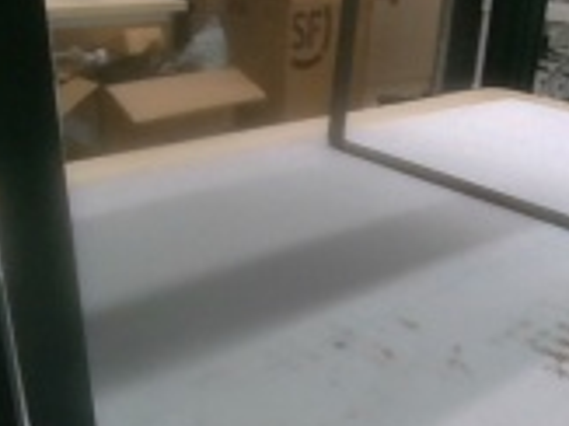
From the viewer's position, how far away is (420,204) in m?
0.408

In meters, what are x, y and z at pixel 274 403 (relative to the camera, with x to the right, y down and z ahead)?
(-0.003, 0.060, 0.233)

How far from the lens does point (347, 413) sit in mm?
230

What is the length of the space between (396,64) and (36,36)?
3.209 metres

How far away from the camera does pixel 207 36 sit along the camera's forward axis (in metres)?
2.709

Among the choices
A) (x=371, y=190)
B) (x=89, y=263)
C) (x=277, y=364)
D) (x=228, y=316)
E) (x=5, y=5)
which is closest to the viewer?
(x=5, y=5)

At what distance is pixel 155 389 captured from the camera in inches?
9.42

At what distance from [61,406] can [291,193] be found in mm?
263

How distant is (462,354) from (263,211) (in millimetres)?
150

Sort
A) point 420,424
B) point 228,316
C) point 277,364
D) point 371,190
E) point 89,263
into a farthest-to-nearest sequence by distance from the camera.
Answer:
point 371,190, point 89,263, point 228,316, point 277,364, point 420,424

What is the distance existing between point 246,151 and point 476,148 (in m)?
0.157

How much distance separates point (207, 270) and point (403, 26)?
3.027 metres

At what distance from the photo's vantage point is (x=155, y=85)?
2.471 m

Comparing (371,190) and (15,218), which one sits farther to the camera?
(371,190)

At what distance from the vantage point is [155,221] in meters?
0.370

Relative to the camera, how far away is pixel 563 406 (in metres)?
0.237

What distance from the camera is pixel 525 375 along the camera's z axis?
0.834 feet

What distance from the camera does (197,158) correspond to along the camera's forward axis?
46.2 centimetres

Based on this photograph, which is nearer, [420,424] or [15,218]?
[15,218]

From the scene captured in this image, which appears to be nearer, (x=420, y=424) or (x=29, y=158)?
(x=29, y=158)

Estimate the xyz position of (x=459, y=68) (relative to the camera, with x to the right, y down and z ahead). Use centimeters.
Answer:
(77.9, -64.1, 341.9)

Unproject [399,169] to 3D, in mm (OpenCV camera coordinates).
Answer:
(70, -26, 459)

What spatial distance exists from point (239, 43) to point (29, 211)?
2.639 m
